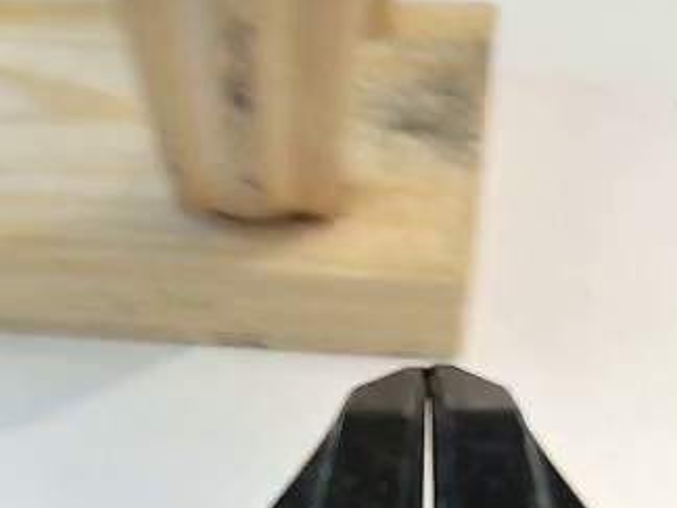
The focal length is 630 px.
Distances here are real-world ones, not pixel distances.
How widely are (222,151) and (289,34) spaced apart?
0.095ft

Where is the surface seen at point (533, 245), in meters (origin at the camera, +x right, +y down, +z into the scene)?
(0.052, -0.002, 0.166)

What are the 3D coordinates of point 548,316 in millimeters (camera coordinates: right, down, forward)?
(51, 15, 148)

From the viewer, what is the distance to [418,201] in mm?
152

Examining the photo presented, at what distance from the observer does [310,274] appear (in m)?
0.14

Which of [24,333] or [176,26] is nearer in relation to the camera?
[176,26]

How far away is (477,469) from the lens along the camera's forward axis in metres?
0.07

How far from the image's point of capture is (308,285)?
14.1cm

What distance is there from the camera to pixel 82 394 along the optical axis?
144 mm

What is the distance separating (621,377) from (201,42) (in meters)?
0.11

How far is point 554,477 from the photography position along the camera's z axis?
65 mm

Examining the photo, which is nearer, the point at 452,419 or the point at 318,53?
the point at 452,419

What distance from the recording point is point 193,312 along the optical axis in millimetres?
151

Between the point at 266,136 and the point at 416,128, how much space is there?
2.04 inches

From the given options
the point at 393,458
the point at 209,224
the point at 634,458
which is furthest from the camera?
the point at 209,224

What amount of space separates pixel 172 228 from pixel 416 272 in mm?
57

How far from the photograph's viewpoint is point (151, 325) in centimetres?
15.6

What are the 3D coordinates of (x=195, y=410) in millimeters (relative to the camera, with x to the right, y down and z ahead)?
(-31, 34, 138)

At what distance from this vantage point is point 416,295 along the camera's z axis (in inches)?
5.39

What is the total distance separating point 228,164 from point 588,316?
0.292 feet

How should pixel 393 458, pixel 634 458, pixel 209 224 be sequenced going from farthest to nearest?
pixel 209 224 → pixel 634 458 → pixel 393 458
